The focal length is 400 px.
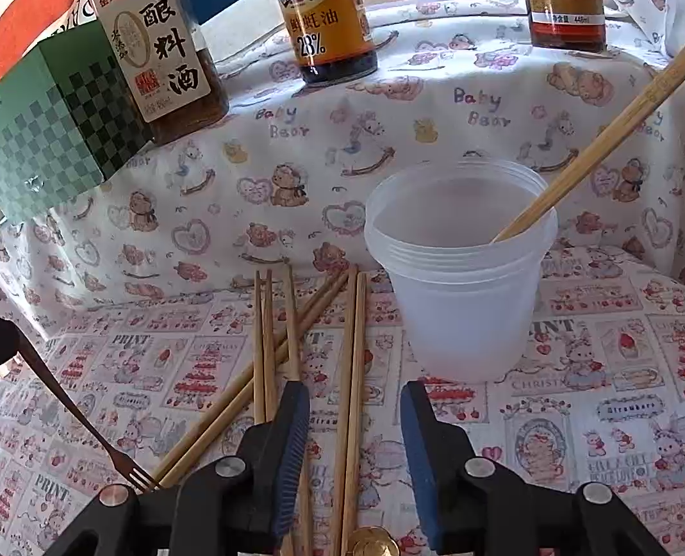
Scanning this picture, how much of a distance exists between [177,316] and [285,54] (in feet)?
0.868

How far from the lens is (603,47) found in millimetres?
210

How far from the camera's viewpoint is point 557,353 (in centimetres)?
21.6

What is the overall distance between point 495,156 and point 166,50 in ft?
0.815

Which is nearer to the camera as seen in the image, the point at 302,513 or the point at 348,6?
the point at 302,513

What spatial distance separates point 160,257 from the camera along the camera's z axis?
334 millimetres

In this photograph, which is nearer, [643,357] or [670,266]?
[643,357]

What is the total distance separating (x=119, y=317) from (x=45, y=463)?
18.3 cm

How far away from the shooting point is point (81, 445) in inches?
9.82

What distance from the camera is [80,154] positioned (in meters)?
0.250

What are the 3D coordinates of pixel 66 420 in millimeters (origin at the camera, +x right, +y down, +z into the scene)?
(-253, 126, 276)

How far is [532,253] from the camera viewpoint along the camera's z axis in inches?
6.14

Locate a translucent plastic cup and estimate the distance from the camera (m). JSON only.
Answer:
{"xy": [461, 275], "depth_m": 0.159}

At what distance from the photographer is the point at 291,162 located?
269 millimetres

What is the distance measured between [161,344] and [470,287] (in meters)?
0.277

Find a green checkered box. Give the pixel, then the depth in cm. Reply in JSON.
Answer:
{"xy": [47, 141], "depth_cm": 24.0}

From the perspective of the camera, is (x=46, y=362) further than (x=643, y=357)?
Yes

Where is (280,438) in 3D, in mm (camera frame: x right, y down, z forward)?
(-15, 39, 88)

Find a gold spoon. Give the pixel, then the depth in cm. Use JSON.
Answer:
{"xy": [372, 555], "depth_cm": 14.3}

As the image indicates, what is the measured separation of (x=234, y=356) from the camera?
0.290 metres

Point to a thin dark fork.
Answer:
[99,433]
